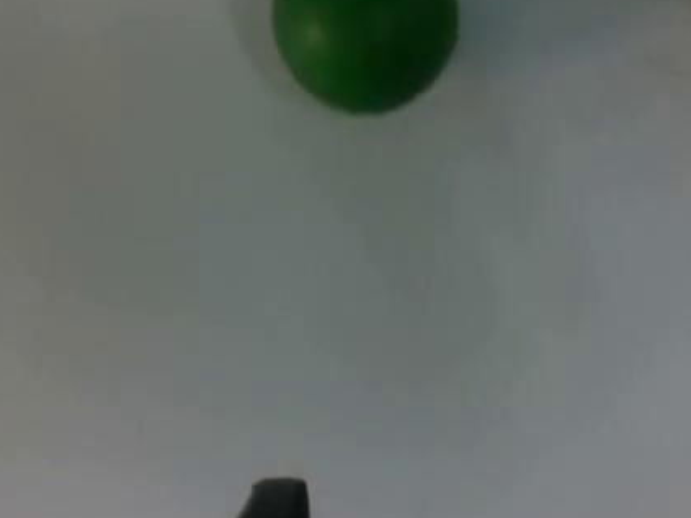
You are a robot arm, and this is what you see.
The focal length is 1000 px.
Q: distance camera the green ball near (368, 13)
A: approx. 214 millimeters
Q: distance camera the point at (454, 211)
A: approx. 256 millimeters
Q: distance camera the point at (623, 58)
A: approx. 255 millimeters
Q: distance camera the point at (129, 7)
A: approx. 252 millimeters
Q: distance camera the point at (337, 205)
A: approx. 255 millimeters
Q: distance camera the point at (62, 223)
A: approx. 254 millimeters
